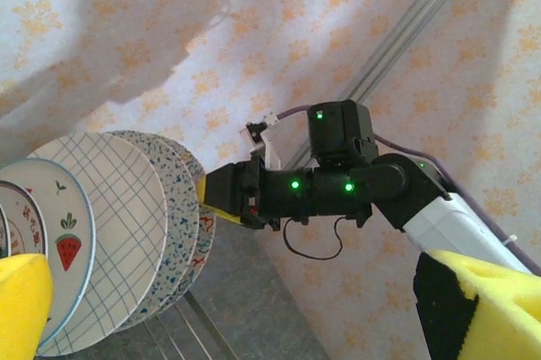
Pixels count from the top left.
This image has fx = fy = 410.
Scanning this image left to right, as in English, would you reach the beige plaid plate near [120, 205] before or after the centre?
Before.
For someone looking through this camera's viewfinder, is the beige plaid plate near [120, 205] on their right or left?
Left.
